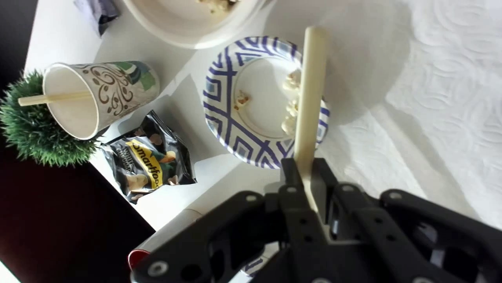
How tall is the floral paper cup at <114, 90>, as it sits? roughly 110 mm
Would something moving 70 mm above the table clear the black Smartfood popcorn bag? yep
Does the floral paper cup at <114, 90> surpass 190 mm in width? nope
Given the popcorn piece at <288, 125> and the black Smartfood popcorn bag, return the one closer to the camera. the popcorn piece
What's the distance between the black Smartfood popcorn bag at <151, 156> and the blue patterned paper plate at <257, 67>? roughly 227 mm
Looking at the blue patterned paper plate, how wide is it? roughly 98 mm
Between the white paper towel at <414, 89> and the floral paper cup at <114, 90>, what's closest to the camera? the white paper towel
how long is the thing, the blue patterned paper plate roughly 143 mm
